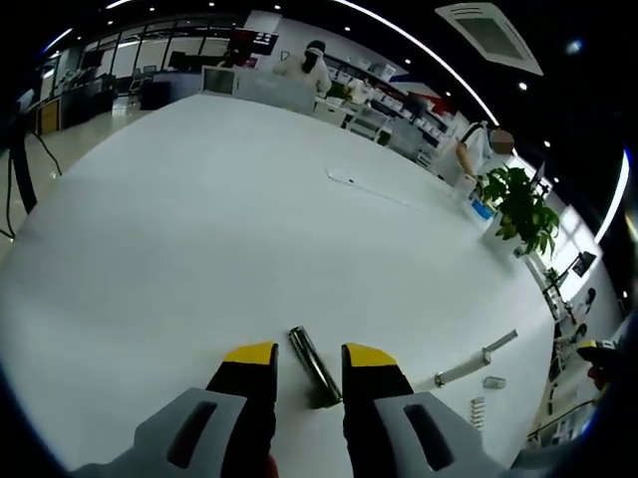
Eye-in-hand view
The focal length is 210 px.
In terms of distance to the camera, which is greater: the spot at x=166, y=218 or the spot at x=453, y=214? -> the spot at x=453, y=214
What's the camera's distance to the spot at x=373, y=263? I need it in centimeters. -> 23.4 cm
how far is the spot at x=373, y=263 from the spot at x=266, y=356 in real life
I need it in centimeters. -> 17.3 cm
Which one's further back, the spot at x=416, y=362 or the spot at x=365, y=350? -> the spot at x=416, y=362
How far into the scene is the spot at x=266, y=356, counting from the camera? I need it in centimeters. -> 9.1 cm
How far off is the spot at x=364, y=364 from whoever took this picture? I need it in centimeters. -> 8.1 cm
